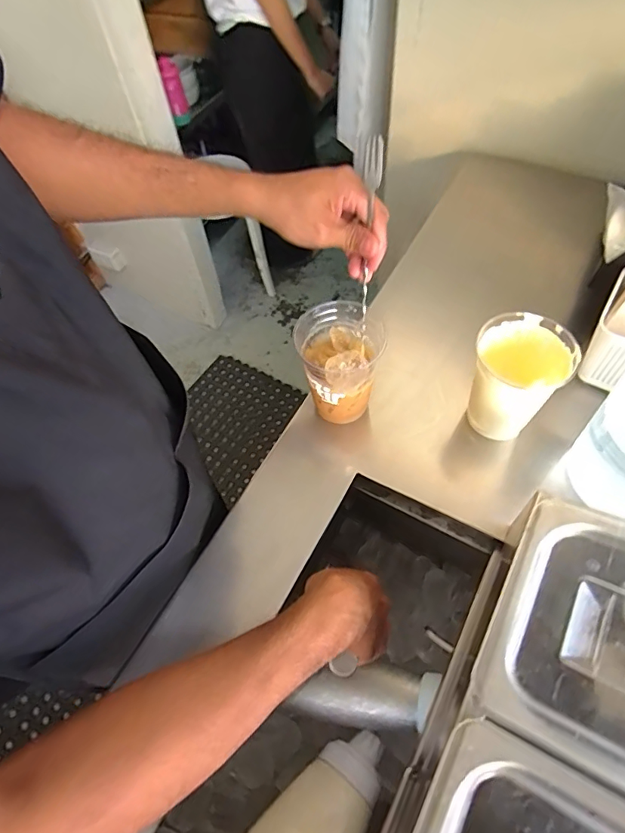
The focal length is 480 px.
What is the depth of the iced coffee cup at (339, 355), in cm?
53.4
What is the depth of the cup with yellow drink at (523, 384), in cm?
51.4
